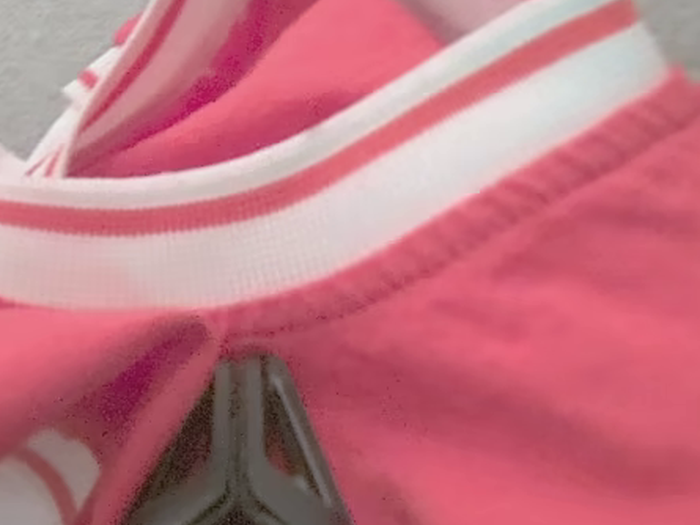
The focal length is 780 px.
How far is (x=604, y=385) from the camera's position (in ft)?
0.31

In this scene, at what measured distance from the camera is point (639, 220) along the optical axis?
104 mm

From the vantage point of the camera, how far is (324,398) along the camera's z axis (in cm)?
10.1

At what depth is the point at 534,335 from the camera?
9.8 centimetres

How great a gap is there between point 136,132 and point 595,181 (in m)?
0.09

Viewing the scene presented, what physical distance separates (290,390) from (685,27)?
0.402 ft

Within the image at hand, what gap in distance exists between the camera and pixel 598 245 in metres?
0.10

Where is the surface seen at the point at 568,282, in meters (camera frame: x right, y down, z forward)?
(0.027, 0.003, 0.102)

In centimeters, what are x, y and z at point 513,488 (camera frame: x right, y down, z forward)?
(1.9, 2.6, 9.2)

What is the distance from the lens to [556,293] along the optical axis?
3.98 inches

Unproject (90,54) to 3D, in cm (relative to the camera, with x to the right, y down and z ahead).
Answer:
(-8.2, -6.7, 24.2)

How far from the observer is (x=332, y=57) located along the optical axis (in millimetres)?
136

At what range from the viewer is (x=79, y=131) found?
0.489 feet

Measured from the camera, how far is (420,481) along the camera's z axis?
0.09 metres
